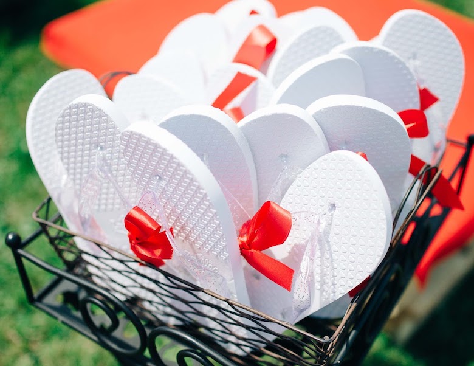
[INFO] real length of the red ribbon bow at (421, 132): 11.2 centimetres
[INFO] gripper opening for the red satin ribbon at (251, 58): 2.6 centimetres
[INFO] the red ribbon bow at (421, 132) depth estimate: 70.7 centimetres
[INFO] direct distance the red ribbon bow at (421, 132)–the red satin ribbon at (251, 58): 18.0 centimetres
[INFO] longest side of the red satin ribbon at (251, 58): 8.8 centimetres
